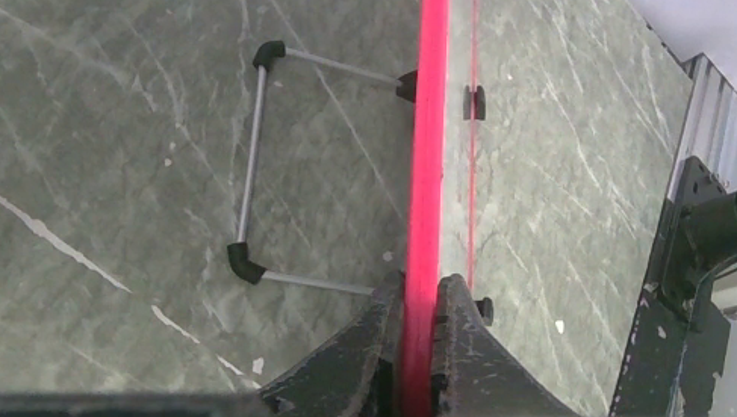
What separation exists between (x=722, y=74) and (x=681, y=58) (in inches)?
2.28

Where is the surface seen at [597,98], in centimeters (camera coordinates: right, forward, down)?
(22.6, 62.2, -10.8)

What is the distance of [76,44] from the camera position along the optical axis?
0.367m

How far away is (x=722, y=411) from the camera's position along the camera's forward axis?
0.565 m

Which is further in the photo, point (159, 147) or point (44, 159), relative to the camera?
point (159, 147)

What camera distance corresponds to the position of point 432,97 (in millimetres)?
131

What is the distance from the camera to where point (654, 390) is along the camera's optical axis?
52.2 centimetres

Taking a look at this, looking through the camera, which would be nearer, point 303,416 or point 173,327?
point 303,416

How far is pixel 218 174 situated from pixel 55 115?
85mm

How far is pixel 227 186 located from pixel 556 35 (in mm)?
384

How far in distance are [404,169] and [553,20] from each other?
0.275m

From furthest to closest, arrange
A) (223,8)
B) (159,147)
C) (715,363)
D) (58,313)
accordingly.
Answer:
(715,363), (223,8), (159,147), (58,313)

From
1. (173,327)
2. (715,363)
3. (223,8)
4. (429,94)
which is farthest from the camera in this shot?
(715,363)

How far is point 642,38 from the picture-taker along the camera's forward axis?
0.715 metres

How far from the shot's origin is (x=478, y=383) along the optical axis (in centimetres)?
8.4

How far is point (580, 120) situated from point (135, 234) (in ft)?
1.352

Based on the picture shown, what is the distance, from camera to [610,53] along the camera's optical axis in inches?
26.11

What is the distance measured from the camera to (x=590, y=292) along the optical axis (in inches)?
20.65

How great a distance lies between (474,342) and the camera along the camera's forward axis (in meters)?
0.100

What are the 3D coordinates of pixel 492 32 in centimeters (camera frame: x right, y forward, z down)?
(11.0, 56.4, -15.5)

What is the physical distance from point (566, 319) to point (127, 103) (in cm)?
34.3

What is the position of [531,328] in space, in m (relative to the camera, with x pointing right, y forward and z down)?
(0.122, 0.476, 0.090)

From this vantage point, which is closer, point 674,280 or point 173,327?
point 173,327
